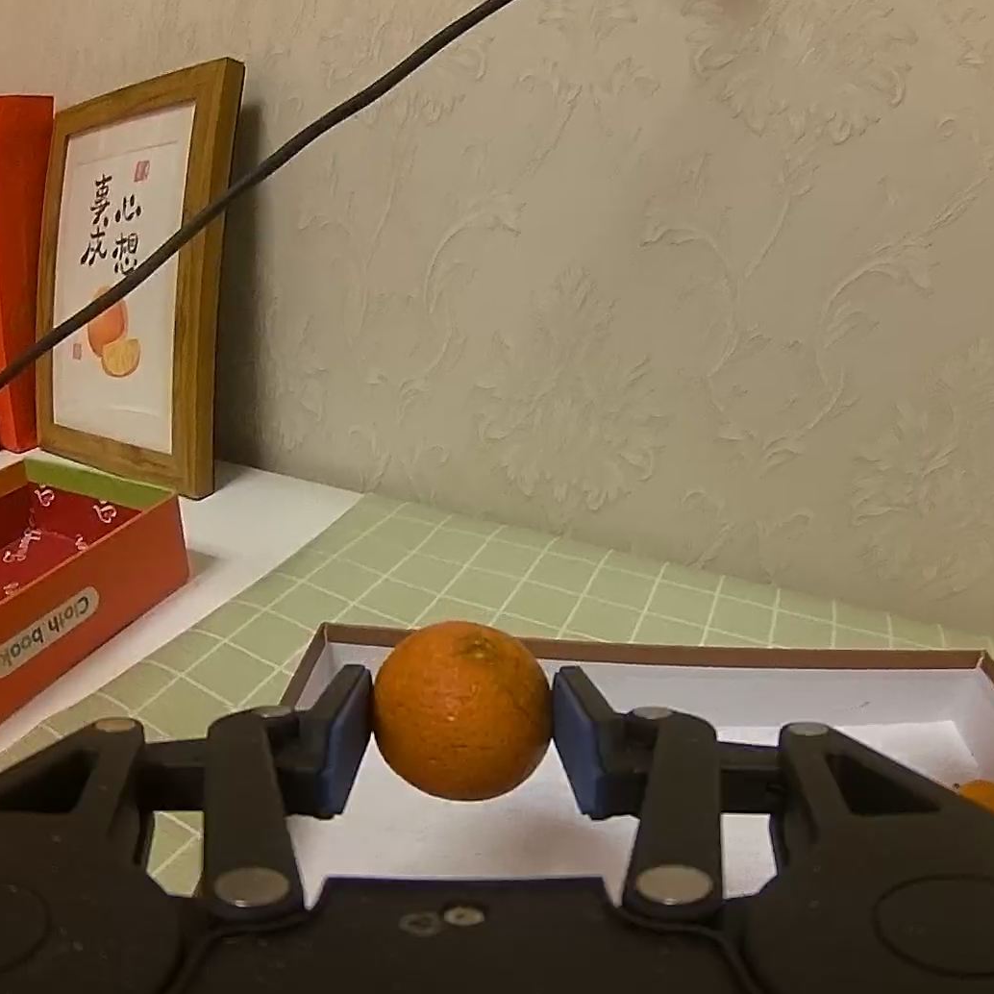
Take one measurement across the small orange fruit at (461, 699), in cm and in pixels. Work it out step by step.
True size ≈ 3.8 cm
Edges: (461, 622), (461, 800)
Size in the image = 800 - 622 = 178 px
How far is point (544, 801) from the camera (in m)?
0.278
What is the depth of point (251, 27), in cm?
46.5
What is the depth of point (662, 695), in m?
0.311
